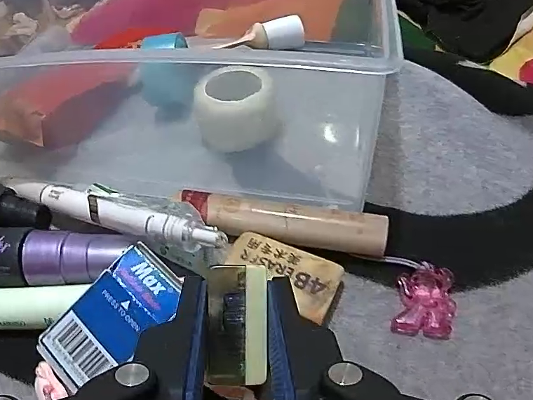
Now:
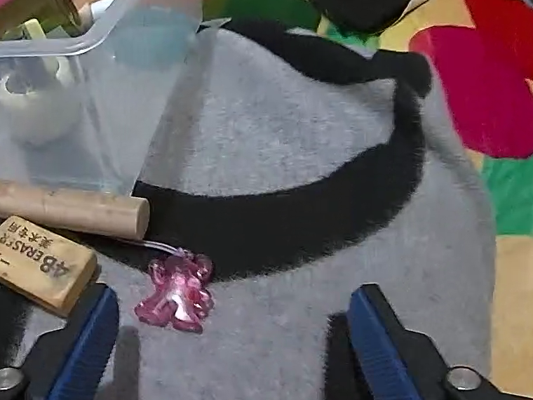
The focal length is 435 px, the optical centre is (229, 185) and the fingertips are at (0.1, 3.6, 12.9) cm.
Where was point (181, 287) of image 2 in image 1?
[429, 299]
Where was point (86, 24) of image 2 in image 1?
[262, 44]
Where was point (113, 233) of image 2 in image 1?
[358, 250]
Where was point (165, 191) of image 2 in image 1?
[390, 210]
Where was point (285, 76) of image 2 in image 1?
[473, 106]
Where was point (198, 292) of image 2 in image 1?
[446, 303]
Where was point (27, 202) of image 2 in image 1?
[265, 219]
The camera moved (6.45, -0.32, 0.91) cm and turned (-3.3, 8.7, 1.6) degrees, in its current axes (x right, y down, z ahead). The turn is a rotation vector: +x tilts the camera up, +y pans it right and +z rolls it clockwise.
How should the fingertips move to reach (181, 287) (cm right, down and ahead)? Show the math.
In image 1: (429, 299)
Lens distortion: too large to triangulate
Depth by eye ≈ 13.7 cm
Right of the camera = (x - centre x) × depth / focal length = (181 - 229) × 13.7 / 435 = -1.5 cm
Down from the camera = (y - centre y) × depth / focal length = (287 - 185) × 13.7 / 435 = 3.2 cm
Offset = (right, down, depth) - fingertips = (-1.5, 3.2, 13.7) - (0.1, 3.6, 12.9) = (-1.6, -0.4, 0.8) cm
If I closed now, would that point be between the fingertips? maybe
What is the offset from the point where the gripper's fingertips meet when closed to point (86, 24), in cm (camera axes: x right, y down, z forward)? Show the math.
In image 1: (262, 44)
Lens distortion: too large to triangulate
Depth by eye ≈ 23.6 cm
Right of the camera ≈ -8.5 cm
Down from the camera ≈ -9.5 cm
Offset = (right, down, depth) - fingertips = (-8.5, -9.5, 23.6) - (0.1, 3.6, 12.9) = (-8.6, -13.1, 10.7) cm
If I closed now, would that point be between the fingertips? no
